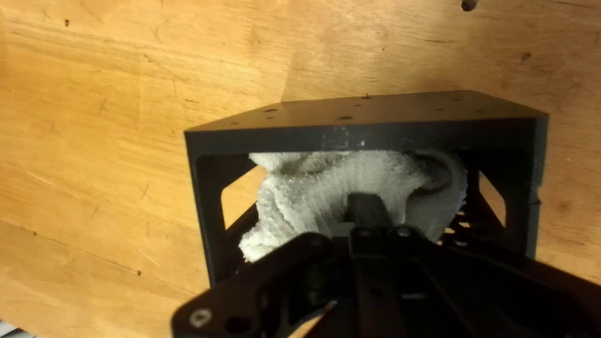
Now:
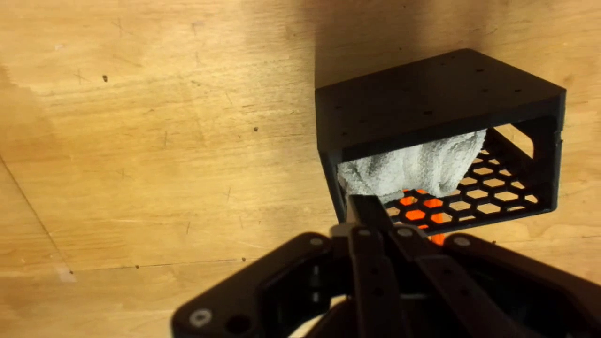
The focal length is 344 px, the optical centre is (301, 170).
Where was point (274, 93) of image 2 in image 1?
[221, 97]
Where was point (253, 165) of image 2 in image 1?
[178, 169]
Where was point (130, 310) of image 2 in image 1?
[15, 279]
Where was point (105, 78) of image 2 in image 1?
[67, 22]
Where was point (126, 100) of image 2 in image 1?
[78, 52]
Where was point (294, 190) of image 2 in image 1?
hidden
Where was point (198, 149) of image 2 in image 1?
[130, 129]
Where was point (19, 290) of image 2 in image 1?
out of view
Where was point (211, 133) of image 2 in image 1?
[147, 116]
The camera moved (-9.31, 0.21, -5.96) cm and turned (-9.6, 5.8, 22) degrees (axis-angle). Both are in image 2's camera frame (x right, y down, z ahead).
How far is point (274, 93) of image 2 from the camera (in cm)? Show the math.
Same point in image 1: (221, 97)
Lens distortion: small
With the camera's turn undone = (221, 97) rotated by (9.6, -5.8, -22) degrees = (145, 78)
Parallax in x = 145 - 274 = -129 px
Pixels from centre = 145 - 301 = -156 px
Depth = (focal length * move right - pixels from centre * move ahead) / parallax = (344 * (-9.31) - (-156) * (-5.96)) / (-129) = (-3202.64 - 929.76) / (-129) = -4132.4 / (-129) = 32.0 cm
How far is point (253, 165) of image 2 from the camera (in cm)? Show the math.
Same point in image 1: (178, 169)
Lens distortion: small
With the camera's turn undone = (178, 169) rotated by (9.6, -5.8, -22) degrees = (135, 166)
Parallax in x = 135 - 253 = -118 px
Pixels from centre = 135 - 301 = -166 px
Depth = (focal length * move right - pixels from centre * move ahead) / parallax = (344 * (-9.31) - (-166) * (-5.96)) / (-118) = (-3202.64 - 989.36) / (-118) = -4192 / (-118) = 35.5 cm
